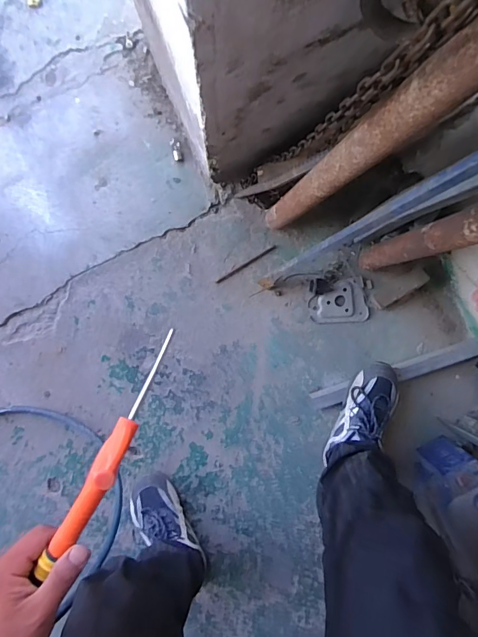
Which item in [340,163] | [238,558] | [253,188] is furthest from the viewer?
[238,558]

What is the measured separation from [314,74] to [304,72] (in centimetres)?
2.8

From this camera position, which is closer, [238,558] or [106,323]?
[106,323]

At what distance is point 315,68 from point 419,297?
1.923 feet

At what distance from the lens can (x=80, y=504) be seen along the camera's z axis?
388 millimetres

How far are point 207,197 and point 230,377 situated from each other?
1.259ft

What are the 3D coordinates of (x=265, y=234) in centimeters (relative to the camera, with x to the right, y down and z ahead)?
(5.6, -17.5, 90.3)

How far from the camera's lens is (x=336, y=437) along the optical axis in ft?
2.897

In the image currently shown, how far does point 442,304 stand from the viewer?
0.946m

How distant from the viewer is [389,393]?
0.886 metres

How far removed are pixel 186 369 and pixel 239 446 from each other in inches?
8.34

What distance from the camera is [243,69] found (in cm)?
41.2

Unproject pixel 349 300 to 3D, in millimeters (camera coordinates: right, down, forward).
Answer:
(237, -39, 927)

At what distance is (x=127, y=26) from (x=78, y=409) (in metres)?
0.792

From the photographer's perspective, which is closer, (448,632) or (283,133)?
(448,632)

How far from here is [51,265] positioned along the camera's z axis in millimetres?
882

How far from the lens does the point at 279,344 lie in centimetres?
94.0

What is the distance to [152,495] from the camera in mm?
925

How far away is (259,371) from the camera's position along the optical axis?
37.15 inches

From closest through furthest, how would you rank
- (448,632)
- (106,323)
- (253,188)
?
(448,632) < (253,188) < (106,323)

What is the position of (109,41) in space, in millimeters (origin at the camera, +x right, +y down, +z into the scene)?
(-256, -547, 854)

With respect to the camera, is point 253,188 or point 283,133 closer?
point 283,133

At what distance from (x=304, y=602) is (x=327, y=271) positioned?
30.85 inches
